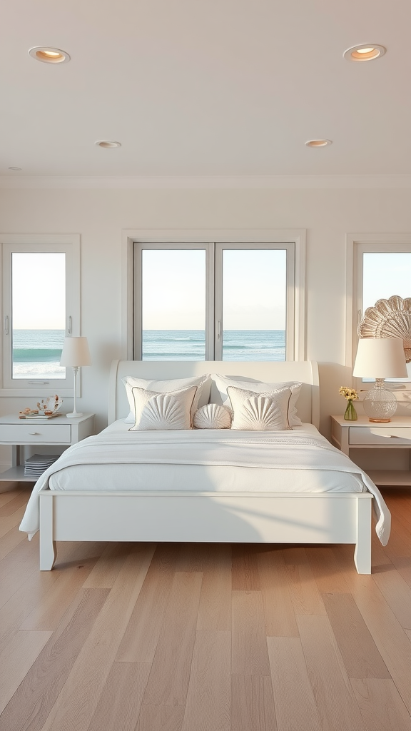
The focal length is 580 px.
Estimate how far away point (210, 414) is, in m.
4.332
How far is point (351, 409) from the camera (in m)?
4.652
